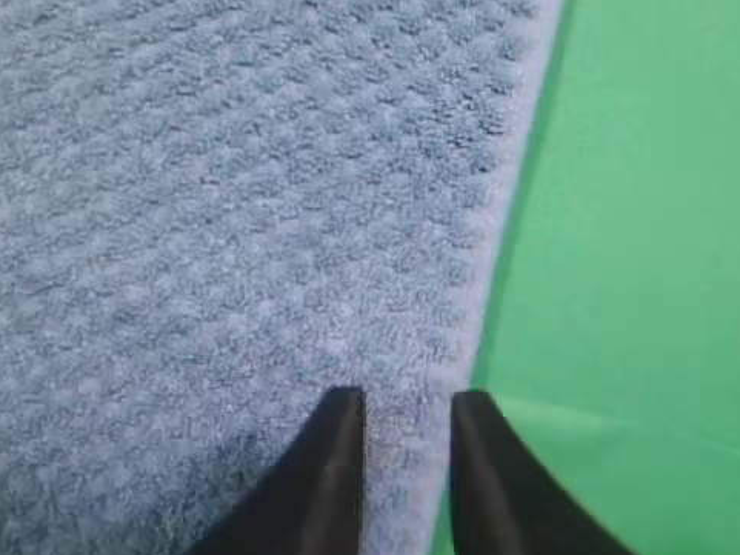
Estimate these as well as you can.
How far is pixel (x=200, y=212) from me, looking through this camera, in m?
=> 0.180 meters
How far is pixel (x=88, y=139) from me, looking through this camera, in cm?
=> 18.1 centimeters
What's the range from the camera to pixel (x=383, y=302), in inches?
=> 7.0 inches
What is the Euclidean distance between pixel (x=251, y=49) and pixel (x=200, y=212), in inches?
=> 1.3 inches
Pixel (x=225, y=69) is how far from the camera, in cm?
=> 18.1 centimeters
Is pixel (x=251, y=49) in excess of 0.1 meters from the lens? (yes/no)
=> yes
